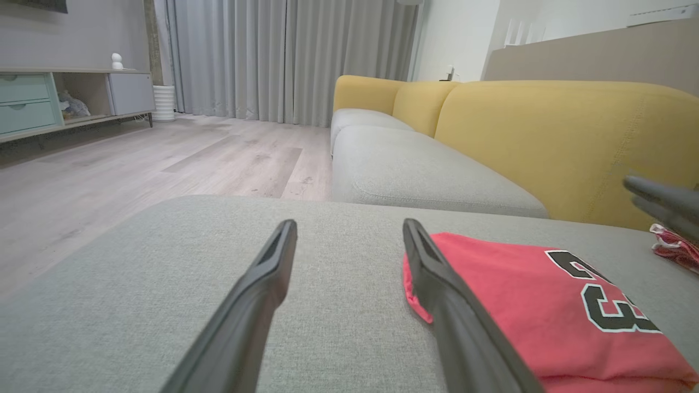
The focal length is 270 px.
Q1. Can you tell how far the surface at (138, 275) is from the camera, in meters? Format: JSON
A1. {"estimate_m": 0.261}

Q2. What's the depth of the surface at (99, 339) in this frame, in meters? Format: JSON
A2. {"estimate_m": 0.196}

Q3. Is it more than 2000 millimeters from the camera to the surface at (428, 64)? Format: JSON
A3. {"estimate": true}

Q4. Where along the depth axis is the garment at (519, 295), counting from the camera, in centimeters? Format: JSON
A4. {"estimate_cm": 23.0}

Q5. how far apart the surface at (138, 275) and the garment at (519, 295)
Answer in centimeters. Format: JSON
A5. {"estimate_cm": 36.3}

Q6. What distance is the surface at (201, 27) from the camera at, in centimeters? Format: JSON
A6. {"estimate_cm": 311.7}

